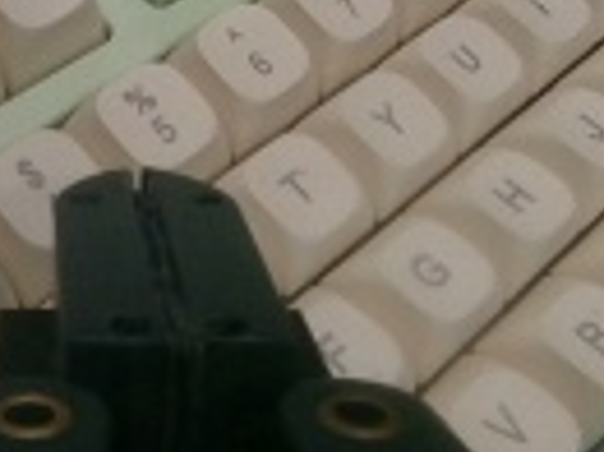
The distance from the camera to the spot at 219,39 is 141 mm.
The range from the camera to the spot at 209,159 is 135 mm.
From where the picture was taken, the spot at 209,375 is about 76 mm away.
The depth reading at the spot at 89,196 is 94 mm.
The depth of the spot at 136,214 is 92 mm.
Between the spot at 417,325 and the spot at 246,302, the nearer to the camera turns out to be the spot at 246,302.
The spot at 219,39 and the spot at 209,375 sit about 74 mm from each other.
